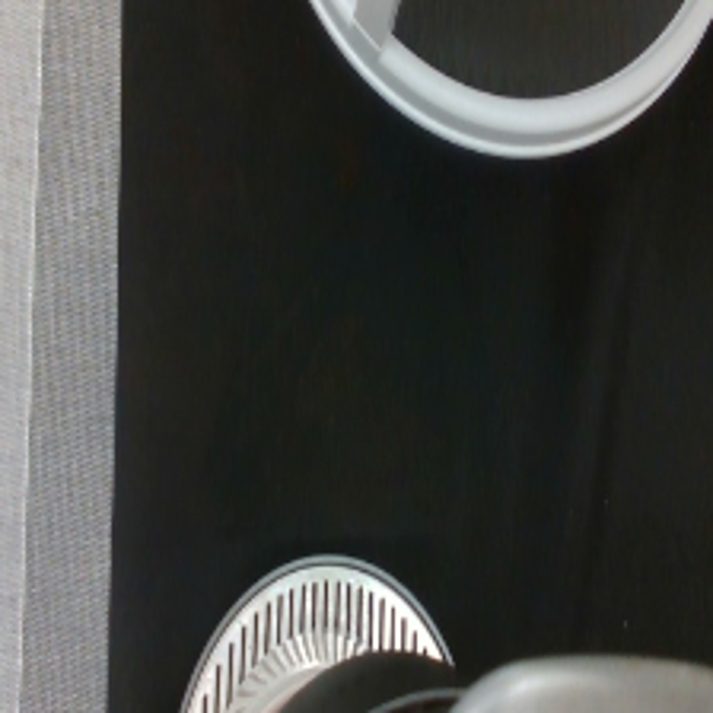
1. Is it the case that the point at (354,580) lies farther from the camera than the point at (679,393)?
no
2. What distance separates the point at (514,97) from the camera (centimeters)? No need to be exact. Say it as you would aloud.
forty-four centimetres
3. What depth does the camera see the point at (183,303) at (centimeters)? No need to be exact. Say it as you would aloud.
forty-two centimetres
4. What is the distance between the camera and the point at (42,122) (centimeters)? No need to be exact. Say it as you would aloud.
forty-two centimetres
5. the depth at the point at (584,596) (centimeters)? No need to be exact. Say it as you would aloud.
forty-four centimetres
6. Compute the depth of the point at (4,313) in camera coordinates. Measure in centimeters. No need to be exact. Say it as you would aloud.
forty-one centimetres
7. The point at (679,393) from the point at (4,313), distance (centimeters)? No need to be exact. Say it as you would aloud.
thirty-seven centimetres
